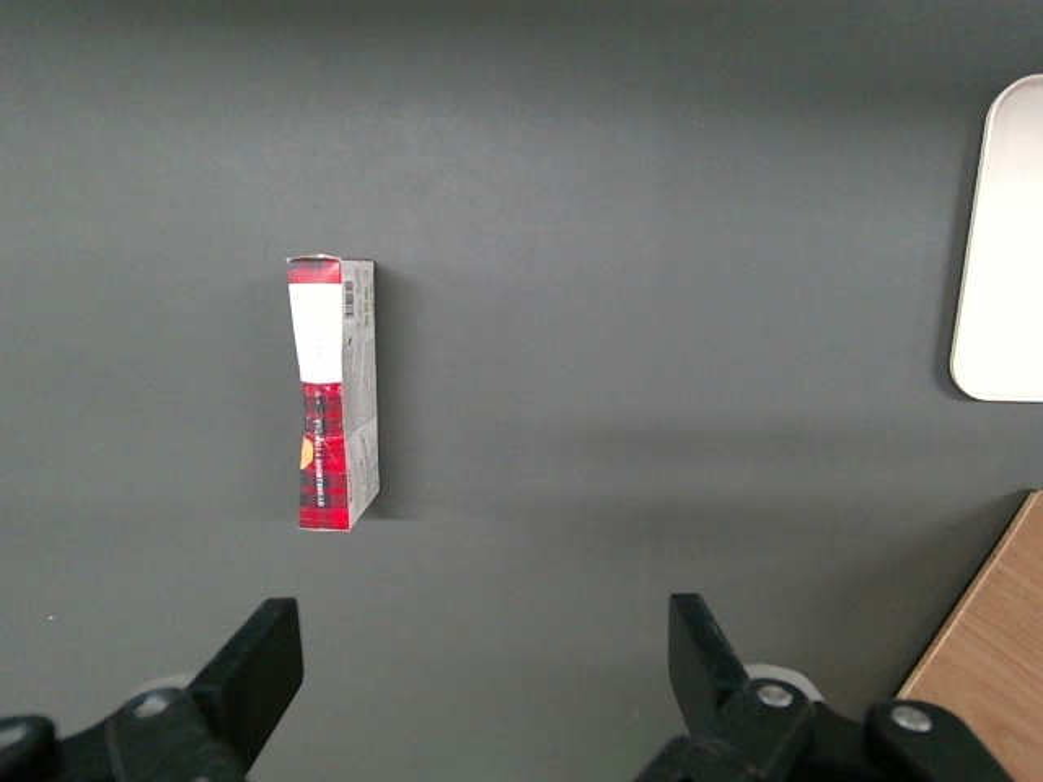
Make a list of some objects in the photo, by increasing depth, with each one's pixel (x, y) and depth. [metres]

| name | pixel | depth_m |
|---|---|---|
| red and white box | [331, 298] | 0.446 |
| brown wooden board | [985, 665] | 0.539 |

